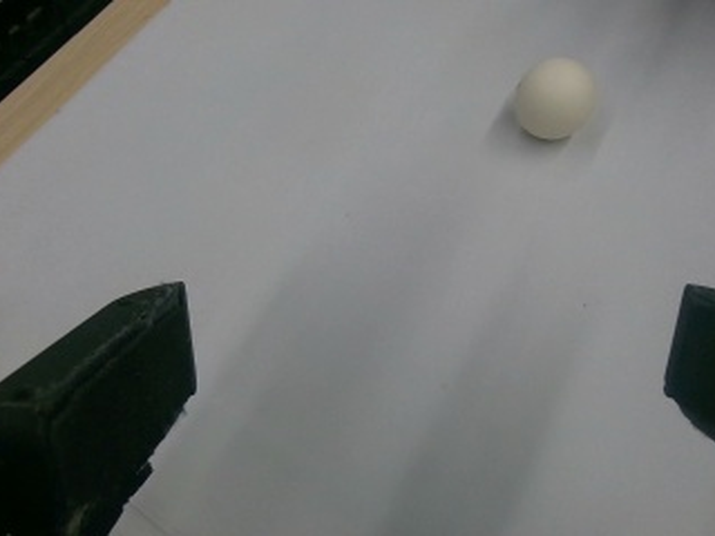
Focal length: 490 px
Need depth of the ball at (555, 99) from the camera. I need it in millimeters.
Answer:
232 mm
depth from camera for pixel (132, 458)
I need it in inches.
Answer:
2.8 in
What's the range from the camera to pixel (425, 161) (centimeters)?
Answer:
27.6 cm
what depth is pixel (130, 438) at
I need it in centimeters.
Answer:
7.0 cm
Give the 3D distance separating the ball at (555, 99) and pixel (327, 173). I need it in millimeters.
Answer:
130 mm
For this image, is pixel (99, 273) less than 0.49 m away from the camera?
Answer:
yes
